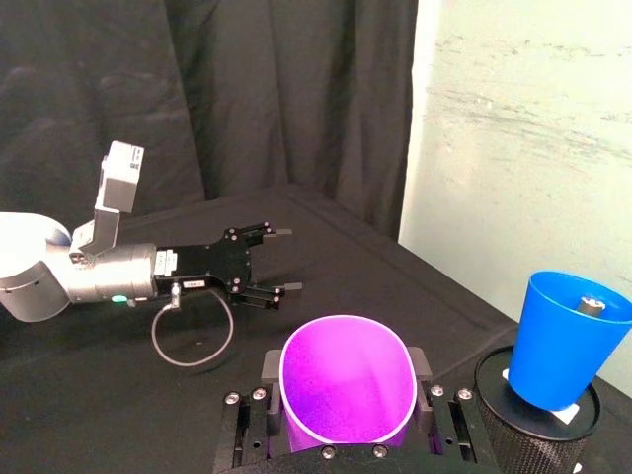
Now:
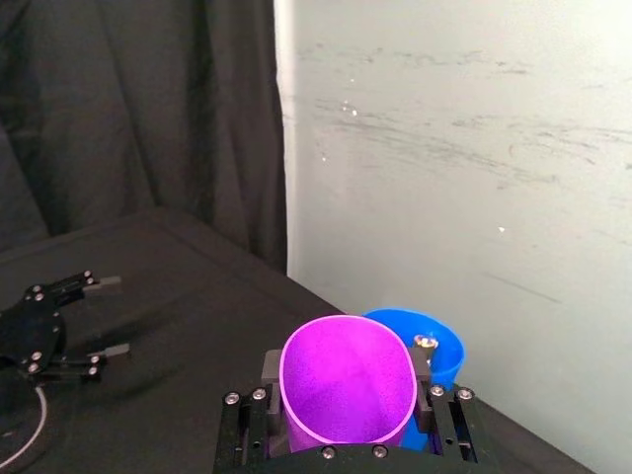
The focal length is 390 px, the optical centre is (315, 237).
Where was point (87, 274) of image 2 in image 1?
[266, 224]
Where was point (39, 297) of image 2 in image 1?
[233, 237]
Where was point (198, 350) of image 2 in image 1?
[339, 304]
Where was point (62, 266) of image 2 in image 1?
[218, 224]
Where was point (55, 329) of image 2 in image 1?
[248, 263]
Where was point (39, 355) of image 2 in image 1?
[238, 280]
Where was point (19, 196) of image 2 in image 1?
[188, 163]
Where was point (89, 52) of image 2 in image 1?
[256, 44]
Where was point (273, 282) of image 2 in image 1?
[399, 257]
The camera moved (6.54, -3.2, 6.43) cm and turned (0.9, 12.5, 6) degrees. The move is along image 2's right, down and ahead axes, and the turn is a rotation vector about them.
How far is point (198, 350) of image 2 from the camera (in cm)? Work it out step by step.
Match in image 1: (339, 304)
Lens distortion: small
With the camera's turn undone = (339, 304) rotated by (-0.9, -12.5, -6) degrees = (261, 313)
Shift in x = 261 − 198 = 63 px
Pixels from centre = 261 − 315 = -54 px
Depth = (focal length × move right − pixels from centre × move ahead) ÷ shift = (390 × 6.54 − (-54) × 6.43) ÷ 63 = (2550.6 − (-347.22)) ÷ 63 = 2897.82 ÷ 63 = 46.0 cm
